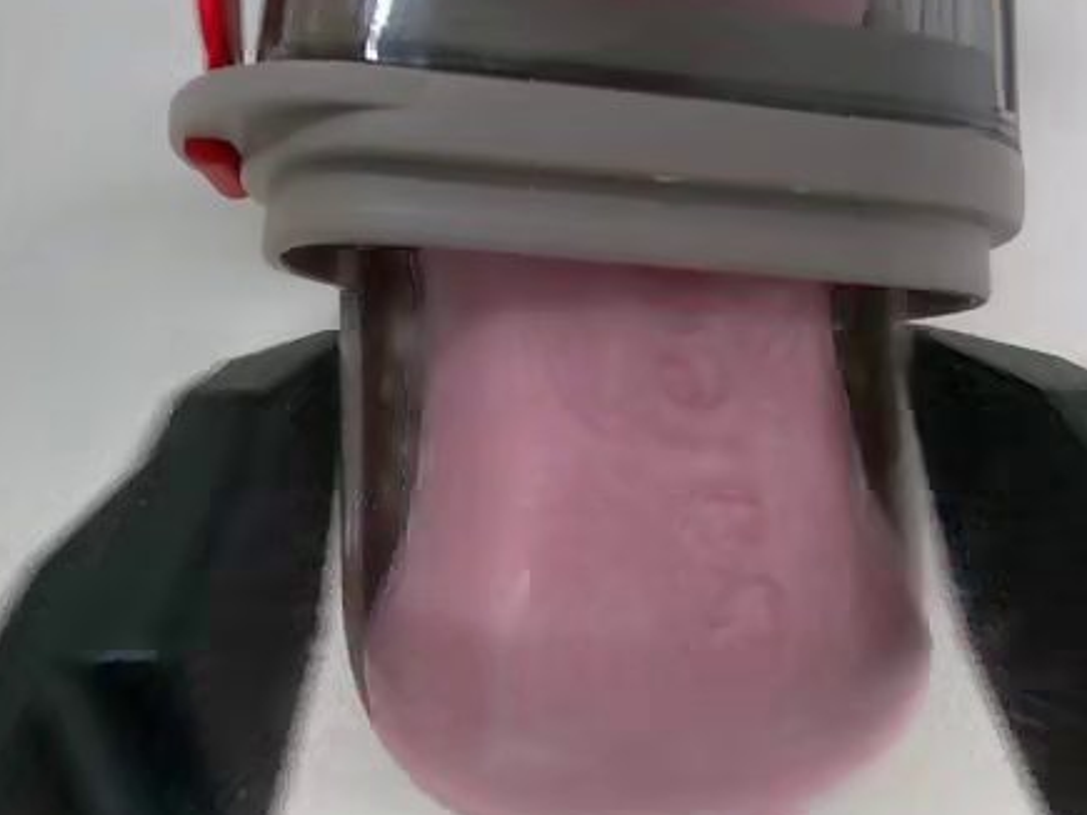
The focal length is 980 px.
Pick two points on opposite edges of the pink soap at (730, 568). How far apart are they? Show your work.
Physical size: about 4.5 cm
Endpoints: (399, 540), (915, 585)
Size in the image = sqrt((915 - 399)^2 + (585 - 540)^2) = 518 px
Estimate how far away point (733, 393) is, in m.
0.078
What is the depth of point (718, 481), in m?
0.078
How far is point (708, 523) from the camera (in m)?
0.077
